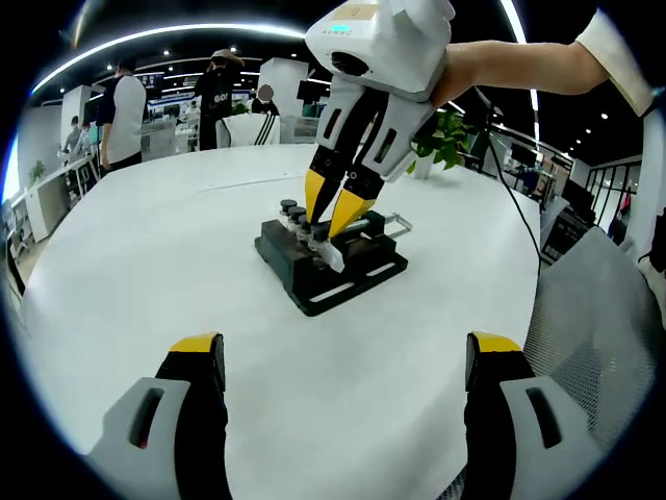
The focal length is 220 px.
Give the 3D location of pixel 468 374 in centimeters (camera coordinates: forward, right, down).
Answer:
(7.9, 6.2, 6.3)

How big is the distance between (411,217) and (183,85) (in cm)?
618.3

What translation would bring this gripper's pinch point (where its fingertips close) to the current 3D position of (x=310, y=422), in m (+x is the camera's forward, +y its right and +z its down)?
(-0.007, -0.023, 0.059)

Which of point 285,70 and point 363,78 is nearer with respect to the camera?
point 363,78

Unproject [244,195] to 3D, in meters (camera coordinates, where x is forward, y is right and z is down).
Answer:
(0.418, -0.199, -0.099)

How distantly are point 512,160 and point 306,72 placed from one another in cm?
496.9

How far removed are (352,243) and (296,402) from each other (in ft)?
0.600

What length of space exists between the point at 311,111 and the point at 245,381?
3874mm

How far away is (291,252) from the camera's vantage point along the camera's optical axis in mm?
201

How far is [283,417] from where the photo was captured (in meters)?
0.108

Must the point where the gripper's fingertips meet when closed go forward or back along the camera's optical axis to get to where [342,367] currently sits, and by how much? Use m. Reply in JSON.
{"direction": "forward", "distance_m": 0.035}

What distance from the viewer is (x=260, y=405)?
0.367 ft

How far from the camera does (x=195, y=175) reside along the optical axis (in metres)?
0.516

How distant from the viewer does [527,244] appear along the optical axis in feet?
1.427

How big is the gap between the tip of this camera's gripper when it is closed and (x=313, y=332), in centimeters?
6.8

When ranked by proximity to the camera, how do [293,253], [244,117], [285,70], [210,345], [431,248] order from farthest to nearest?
[285,70]
[244,117]
[431,248]
[293,253]
[210,345]

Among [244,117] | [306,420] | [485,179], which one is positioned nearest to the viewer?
[306,420]

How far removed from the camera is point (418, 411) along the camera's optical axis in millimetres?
119

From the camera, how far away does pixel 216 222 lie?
12.26 inches

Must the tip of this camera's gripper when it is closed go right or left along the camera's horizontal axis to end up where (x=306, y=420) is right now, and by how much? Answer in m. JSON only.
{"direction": "left", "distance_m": 0.026}

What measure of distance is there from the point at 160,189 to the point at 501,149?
5792mm

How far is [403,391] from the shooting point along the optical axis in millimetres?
135

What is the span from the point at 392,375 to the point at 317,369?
5.9cm

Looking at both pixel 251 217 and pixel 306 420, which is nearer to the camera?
pixel 306 420

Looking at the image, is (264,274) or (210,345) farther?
(264,274)

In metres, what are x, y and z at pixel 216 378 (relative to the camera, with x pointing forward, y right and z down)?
(0.071, -0.053, 0.058)

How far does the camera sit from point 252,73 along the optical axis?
387.1 centimetres
